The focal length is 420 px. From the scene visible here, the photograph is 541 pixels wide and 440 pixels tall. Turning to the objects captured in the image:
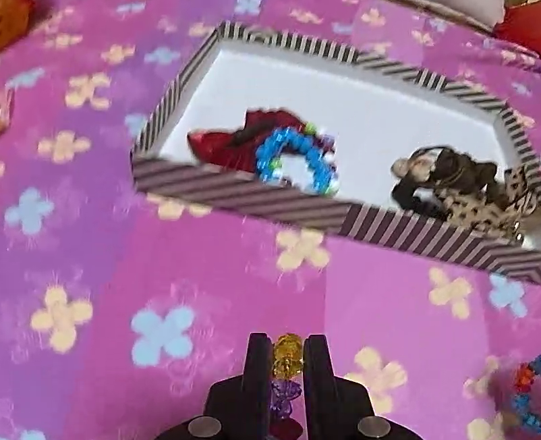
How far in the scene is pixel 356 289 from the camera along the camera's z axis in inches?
10.16

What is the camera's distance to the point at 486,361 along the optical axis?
0.767ft

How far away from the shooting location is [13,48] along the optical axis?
40.9 cm

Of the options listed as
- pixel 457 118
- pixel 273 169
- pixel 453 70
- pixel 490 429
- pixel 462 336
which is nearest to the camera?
pixel 490 429

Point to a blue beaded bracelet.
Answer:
[293,160]

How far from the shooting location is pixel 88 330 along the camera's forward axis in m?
0.213

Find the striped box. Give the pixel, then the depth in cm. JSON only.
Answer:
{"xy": [263, 200], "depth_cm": 26.7}

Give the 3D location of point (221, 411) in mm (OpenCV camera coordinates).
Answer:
(-11, 42, 84)

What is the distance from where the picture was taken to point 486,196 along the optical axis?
31.9 cm

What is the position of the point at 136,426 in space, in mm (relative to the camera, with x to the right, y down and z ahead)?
(-68, 103, 183)

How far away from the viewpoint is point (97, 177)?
289mm

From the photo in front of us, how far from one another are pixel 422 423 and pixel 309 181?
0.187m

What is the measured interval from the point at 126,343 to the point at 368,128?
0.917ft

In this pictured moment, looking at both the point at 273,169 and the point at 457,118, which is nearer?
the point at 273,169

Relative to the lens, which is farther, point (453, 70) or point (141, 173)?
point (453, 70)

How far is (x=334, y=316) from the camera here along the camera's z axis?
24.3 cm

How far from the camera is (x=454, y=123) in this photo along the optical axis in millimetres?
412

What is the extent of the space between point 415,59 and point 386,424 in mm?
508

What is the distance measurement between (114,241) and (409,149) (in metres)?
0.264
